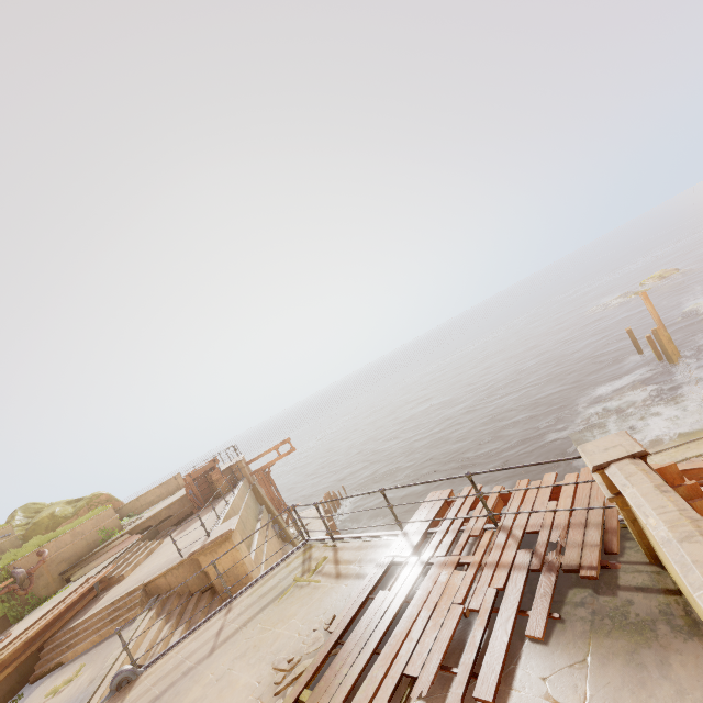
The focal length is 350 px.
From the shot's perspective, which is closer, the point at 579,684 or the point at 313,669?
the point at 579,684

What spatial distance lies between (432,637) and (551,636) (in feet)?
4.37

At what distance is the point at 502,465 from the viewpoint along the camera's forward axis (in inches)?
984

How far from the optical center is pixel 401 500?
2822 cm

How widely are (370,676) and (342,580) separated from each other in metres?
2.54

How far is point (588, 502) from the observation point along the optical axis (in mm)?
4957

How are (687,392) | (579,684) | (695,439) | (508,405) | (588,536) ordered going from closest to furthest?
(579,684)
(588,536)
(695,439)
(687,392)
(508,405)

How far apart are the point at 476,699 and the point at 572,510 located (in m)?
2.58

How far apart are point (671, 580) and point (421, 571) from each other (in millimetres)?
3094

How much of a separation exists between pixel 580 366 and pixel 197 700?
40.7 metres

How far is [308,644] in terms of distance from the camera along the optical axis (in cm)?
536

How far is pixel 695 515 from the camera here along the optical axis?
264 centimetres

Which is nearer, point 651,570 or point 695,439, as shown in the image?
point 651,570

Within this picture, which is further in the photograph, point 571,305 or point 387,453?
point 571,305

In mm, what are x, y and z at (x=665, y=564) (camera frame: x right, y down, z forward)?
(3074, 2083, 3445)

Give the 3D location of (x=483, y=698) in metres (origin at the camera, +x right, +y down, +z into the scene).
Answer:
(1.24, 3.25, 3.29)

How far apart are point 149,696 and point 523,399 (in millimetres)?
36478

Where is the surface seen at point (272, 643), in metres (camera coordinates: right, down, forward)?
(-1.31, 4.87, 5.88)

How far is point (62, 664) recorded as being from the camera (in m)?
9.97

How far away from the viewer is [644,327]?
3744 cm

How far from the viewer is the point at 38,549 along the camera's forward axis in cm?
1457

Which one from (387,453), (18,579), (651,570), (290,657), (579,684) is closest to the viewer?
(579,684)

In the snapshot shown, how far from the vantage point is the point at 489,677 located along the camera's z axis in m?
3.45
